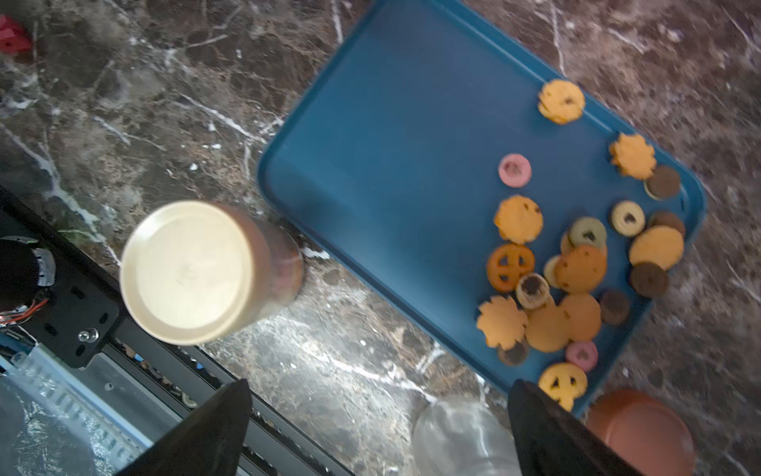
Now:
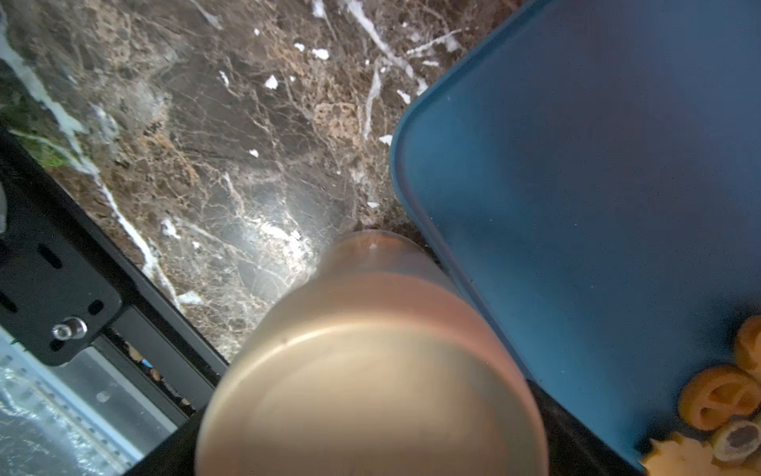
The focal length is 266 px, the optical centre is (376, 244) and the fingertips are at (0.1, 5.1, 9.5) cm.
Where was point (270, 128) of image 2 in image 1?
[196, 189]
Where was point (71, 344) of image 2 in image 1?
[89, 349]
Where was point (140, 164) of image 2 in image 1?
[128, 228]
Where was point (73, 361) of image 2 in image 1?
[89, 365]
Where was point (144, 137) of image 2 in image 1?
[129, 213]
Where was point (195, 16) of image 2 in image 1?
[152, 148]
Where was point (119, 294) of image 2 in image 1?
[118, 305]
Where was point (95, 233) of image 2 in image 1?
[103, 275]
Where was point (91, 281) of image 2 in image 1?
[101, 302]
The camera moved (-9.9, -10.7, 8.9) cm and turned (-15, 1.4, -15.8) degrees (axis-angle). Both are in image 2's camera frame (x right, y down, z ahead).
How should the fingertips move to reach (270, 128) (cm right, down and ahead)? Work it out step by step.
Match in image 1: (196, 189)
Lens distortion: small
Corrected for the turn = (196, 189) rotated by (15, -1.4, 15.8) degrees = (198, 52)
Parallax in y = 52 - 128 = -76 px
Pixels from centre = 52 - 244 = -192 px
Depth = (focal length * move down - pixels from centre * move ahead) / parallax = (266 * (-10.7) - (-192) * 8.9) / (-76) = (-2846.2 - (-1708.8)) / (-76) = -1137.4 / (-76) = 15.0 cm
Right of the camera: about -6.0 cm
Down from the camera: about -6.1 cm
From the fingertips = (right, down, depth) - fingertips = (-6.0, -6.1, 15.0) - (0.1, 5.1, 9.5) = (-6.1, -11.2, 5.5) cm
Between the fingers? no
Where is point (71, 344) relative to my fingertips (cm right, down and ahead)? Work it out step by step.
Match in image 1: (89, 349)
Lens distortion: small
Corrected for the turn = (89, 349) rotated by (15, -1.4, 15.8) degrees = (75, 196)
Parallax in y = 196 - 344 = -148 px
Pixels from centre = 196 - 244 = -48 px
Depth = (focal length * move down - pixels from centre * move ahead) / parallax = (266 * (-10.7) - (-48) * 8.9) / (-148) = (-2846.2 - (-427.2)) / (-148) = -2419 / (-148) = 16.3 cm
Right of the camera: about -18.7 cm
Down from the camera: about 5.7 cm
From the fingertips = (right, down, depth) - fingertips = (-18.7, 5.7, 16.3) - (0.1, 5.1, 9.5) = (-18.8, 0.6, 6.8) cm
Between the fingers? no
